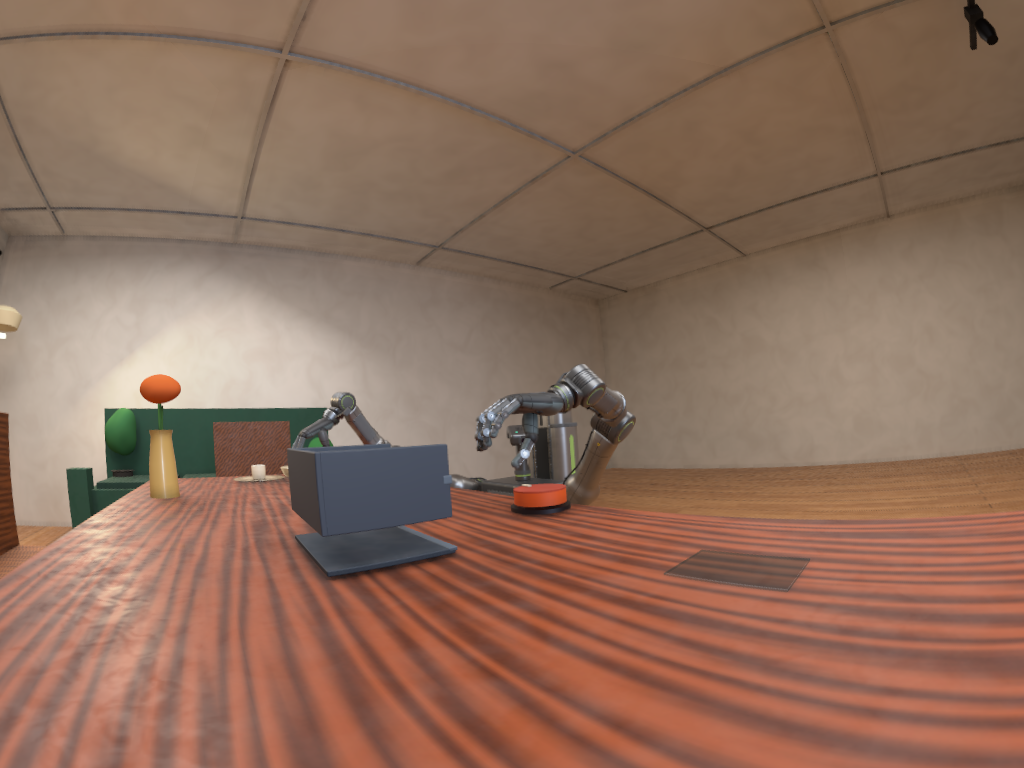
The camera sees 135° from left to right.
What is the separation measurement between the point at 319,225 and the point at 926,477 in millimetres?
7053

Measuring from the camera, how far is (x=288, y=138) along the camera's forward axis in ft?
8.98

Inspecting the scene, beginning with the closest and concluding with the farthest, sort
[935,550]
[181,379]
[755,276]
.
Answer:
[935,550] < [181,379] < [755,276]

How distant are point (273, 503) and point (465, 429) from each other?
200.80 inches

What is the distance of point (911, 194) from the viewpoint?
3341 mm

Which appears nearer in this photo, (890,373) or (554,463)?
(554,463)

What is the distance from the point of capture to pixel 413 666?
26.2 centimetres

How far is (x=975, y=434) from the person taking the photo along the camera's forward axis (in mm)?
3129

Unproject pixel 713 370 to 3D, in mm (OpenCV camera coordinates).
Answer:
(3186, -213, 6359)

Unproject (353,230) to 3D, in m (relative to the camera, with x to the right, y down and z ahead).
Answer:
(-1.822, -1.765, 4.551)

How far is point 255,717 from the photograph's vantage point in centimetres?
17.4

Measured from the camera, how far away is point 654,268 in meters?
6.52

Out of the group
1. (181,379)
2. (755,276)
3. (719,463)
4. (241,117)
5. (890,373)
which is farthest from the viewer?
(719,463)

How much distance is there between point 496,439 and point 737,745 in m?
6.28

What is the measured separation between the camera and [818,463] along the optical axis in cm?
495.4

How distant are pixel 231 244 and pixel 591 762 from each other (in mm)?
5642

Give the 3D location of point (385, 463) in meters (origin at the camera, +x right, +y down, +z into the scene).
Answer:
(-0.155, 0.098, 0.512)

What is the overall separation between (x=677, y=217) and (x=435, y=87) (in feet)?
11.01

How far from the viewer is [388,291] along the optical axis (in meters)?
5.55

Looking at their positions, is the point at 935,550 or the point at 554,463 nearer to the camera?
the point at 935,550

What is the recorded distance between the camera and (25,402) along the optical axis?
2.51 metres

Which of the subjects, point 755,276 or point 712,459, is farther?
point 712,459

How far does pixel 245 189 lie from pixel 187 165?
0.65 m
